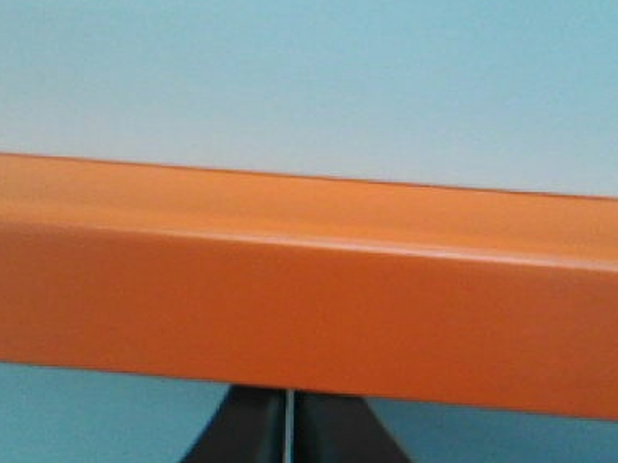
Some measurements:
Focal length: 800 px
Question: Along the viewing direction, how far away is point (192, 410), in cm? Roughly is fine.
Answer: I'd say 17 cm.

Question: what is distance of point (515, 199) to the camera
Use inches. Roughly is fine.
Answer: It's 5 in away.

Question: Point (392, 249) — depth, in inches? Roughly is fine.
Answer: Somewhere near 4 in.

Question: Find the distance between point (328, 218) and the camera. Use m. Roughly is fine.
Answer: Its depth is about 0.10 m.

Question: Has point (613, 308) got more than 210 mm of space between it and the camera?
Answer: Nope.

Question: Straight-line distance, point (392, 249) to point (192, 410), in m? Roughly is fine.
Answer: About 0.09 m apart.

